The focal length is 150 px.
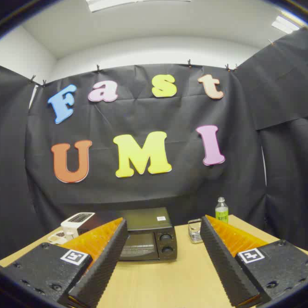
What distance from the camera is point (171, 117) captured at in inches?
40.86

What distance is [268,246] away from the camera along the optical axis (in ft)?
0.181

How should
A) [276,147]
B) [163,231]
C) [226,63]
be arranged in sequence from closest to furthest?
[163,231] < [276,147] < [226,63]

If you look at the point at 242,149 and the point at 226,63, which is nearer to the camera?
the point at 242,149

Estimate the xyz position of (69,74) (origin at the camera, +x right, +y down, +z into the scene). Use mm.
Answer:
(-865, -931, 1145)

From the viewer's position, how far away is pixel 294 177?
63.9 cm

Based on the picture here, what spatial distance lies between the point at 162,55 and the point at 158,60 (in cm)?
11.6

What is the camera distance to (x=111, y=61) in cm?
117.1

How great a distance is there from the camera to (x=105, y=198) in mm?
873

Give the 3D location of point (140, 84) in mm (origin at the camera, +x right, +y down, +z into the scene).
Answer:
(-117, -633, 1080)

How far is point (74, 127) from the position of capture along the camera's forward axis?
984 mm

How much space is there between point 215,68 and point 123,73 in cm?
83.4

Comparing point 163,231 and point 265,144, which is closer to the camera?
point 163,231

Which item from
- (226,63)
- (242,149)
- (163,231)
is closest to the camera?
(163,231)

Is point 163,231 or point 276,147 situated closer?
point 163,231

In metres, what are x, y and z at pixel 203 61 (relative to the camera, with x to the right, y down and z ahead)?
(0.453, -1.049, 1.167)

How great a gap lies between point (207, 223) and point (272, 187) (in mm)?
1086

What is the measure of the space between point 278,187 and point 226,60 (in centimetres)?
146.9

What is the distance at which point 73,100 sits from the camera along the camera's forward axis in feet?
3.381

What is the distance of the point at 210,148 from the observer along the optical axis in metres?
0.962

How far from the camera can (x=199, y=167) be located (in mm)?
938

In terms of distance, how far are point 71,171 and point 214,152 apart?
3.161 ft

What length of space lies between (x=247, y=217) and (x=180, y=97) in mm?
1158
